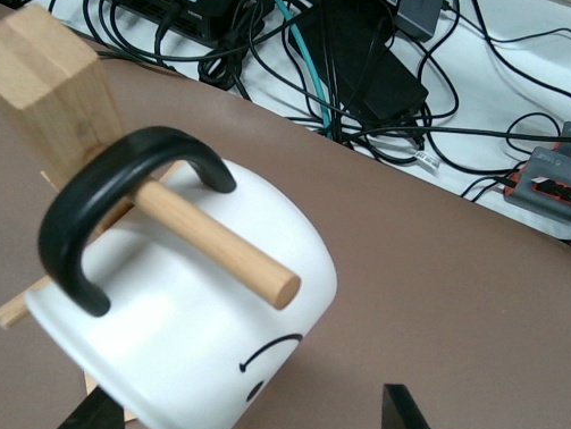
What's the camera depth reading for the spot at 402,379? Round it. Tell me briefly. I'd estimate 42 cm.
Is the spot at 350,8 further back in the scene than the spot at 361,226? Yes
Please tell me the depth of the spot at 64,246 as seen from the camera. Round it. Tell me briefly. 12 cm.
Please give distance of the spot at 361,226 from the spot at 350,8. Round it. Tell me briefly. Roughly 29 cm.
